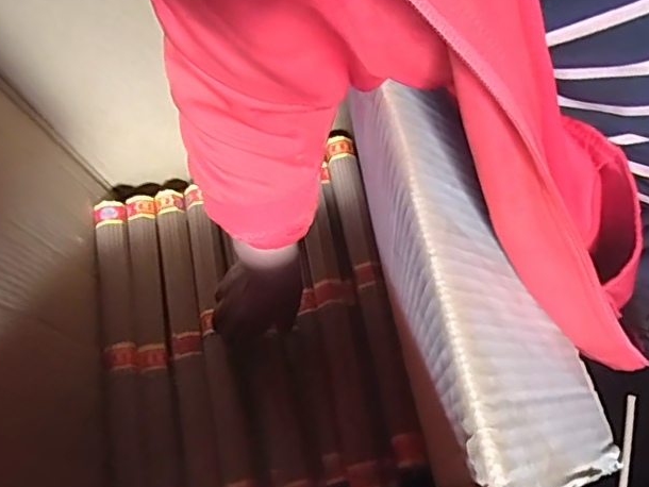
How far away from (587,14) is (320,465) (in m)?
0.49

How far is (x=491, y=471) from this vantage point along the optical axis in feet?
0.81

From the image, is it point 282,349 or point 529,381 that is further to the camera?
point 282,349

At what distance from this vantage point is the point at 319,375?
0.60m

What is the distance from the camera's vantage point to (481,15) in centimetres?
17.4

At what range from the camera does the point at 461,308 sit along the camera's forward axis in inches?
10.83

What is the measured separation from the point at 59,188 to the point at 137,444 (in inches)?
10.47

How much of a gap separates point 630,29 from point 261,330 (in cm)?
45.1

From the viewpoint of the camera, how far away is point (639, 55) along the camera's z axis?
7.47 inches

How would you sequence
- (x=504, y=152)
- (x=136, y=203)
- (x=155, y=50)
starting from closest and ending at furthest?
(x=504, y=152), (x=155, y=50), (x=136, y=203)

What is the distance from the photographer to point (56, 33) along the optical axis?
20.66 inches

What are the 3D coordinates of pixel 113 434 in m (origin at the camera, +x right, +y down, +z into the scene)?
(-0.201, 0.182, 0.621)

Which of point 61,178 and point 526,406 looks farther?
point 61,178

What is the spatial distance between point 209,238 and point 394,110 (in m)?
0.43

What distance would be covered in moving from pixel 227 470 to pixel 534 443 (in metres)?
0.40

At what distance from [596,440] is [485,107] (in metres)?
0.22

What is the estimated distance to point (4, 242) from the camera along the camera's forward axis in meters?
0.53

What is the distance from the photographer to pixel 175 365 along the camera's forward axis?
649 millimetres

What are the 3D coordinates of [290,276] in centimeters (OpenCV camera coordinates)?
(-2.9, 3.0, 56.2)

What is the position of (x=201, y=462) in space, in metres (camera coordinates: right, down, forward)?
(-0.116, 0.209, 0.615)

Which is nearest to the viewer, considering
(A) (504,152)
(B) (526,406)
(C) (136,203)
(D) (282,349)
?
(A) (504,152)

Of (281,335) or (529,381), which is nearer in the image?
(529,381)

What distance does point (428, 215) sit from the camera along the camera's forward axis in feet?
0.96
